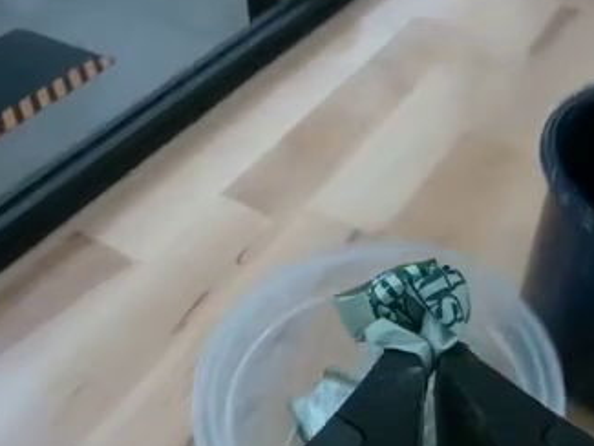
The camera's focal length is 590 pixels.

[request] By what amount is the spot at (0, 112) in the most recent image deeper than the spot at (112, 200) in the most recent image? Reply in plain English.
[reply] The depth offset of the spot at (0, 112) in the most recent image relative to the spot at (112, 200) in the most recent image is 1.77 m.
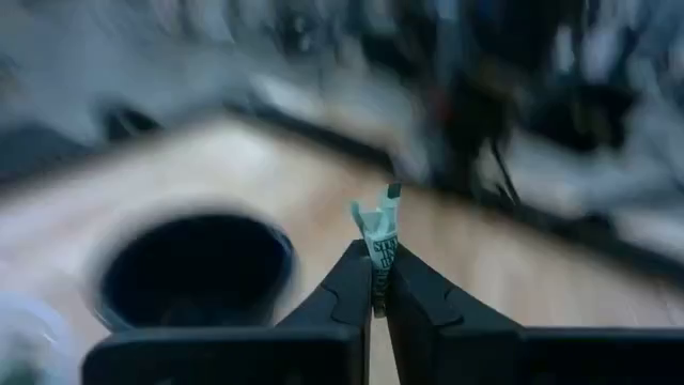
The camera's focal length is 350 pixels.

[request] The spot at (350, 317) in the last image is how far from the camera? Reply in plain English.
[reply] The camera is separated from the spot at (350, 317) in the last image by 0.06 m.
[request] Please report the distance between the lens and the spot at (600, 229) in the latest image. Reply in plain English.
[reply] Looking through the camera, the spot at (600, 229) in the latest image is about 0.45 m away.
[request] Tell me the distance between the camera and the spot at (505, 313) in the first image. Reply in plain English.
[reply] Measured from the camera, the spot at (505, 313) in the first image is 0.19 m away.
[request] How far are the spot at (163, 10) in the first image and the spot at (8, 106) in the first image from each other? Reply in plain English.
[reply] The estimated distance from the spot at (8, 106) in the first image to the spot at (163, 10) in the first image is 0.77 m.
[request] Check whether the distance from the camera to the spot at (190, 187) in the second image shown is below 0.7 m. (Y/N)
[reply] Y
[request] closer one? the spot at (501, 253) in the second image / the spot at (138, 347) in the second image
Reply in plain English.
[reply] Measured from the camera, the closer of the spot at (501, 253) in the second image and the spot at (138, 347) in the second image is the spot at (138, 347) in the second image.
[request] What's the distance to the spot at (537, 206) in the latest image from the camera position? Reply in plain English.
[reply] The image puts the spot at (537, 206) in the latest image at a depth of 0.46 m.
